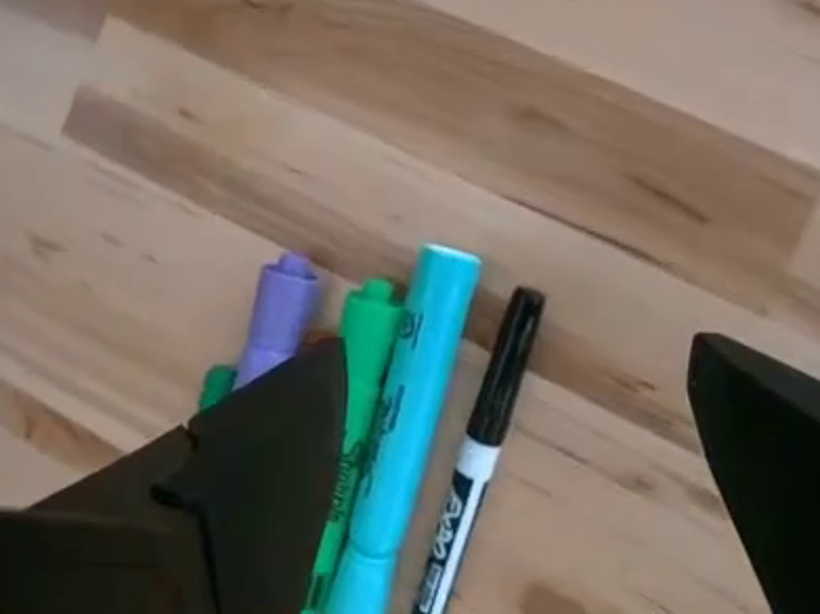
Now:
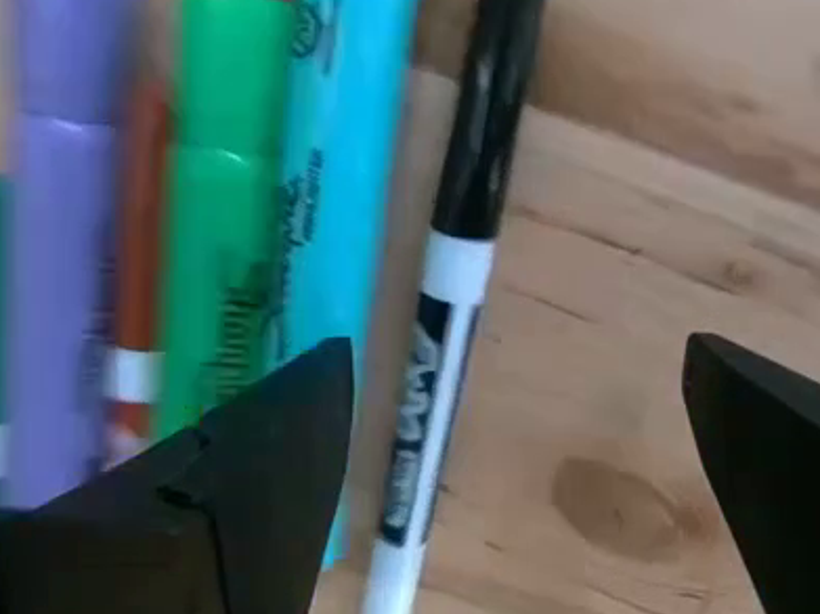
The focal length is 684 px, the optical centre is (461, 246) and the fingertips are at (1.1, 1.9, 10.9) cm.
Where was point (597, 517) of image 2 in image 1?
out of view
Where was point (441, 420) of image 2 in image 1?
[459, 547]
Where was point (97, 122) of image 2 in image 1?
[287, 353]
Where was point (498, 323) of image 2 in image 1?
[501, 495]
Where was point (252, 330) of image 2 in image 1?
[351, 477]
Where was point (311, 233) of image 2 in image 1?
[393, 427]
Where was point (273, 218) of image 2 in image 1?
[374, 418]
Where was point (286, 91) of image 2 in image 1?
[391, 354]
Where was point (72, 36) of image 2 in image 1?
[284, 309]
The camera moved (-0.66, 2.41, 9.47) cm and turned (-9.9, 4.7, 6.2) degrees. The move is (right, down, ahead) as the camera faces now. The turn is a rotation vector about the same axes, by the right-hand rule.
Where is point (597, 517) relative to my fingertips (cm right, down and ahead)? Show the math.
In image 1: out of view, so can't triangulate
Depth by eye ≈ 13.3 cm
Right of the camera = (x − centre x) × depth ÷ focal length = (597 − 461) × 13.3 ÷ 684 = 2.6 cm
Down from the camera = (y − centre y) × depth ÷ focal length = (517 − 246) × 13.3 ÷ 684 = 5.3 cm
Offset = (right, down, depth) − fingertips = (2.6, 5.3, 13.3) − (1.1, 1.9, 10.9) = (1.5, 3.4, 2.4) cm
Is that point where the fingertips would close? no
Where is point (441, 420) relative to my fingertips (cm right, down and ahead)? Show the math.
In image 1: (459, 547)
Lens distortion: small, but the point shifts too little to triangulate reliably
Depth by eye ≈ 12.2 cm
Right of the camera = (x − centre x) × depth ÷ focal length = (441 − 461) × 12.2 ÷ 684 = -0.4 cm
Down from the camera = (y − centre y) × depth ÷ focal length = (420 − 246) × 12.2 ÷ 684 = 3.1 cm
Offset = (right, down, depth) − fingertips = (-0.4, 3.1, 12.2) − (1.1, 1.9, 10.9) = (-1.5, 1.2, 1.3) cm
Is that point where the fingertips would close? maybe
